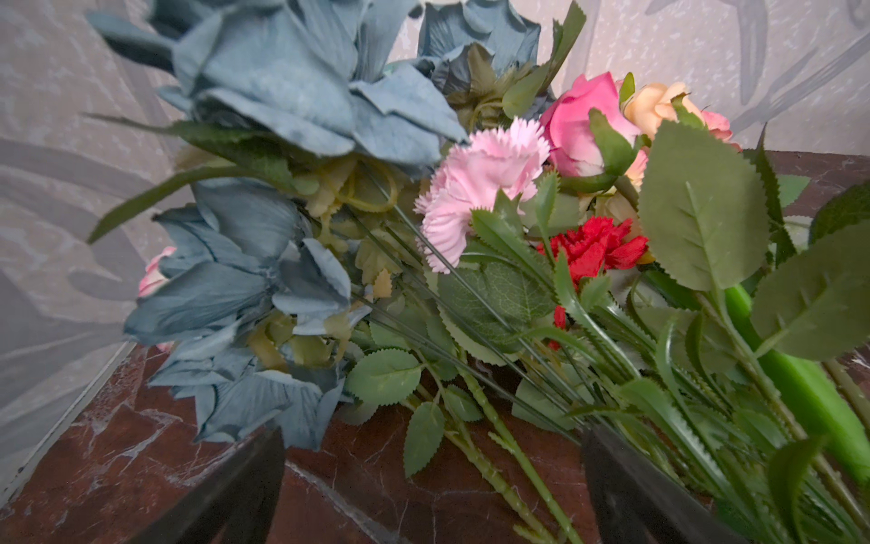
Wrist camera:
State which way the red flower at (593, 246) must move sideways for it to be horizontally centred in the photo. left
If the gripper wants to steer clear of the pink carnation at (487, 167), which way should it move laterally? left
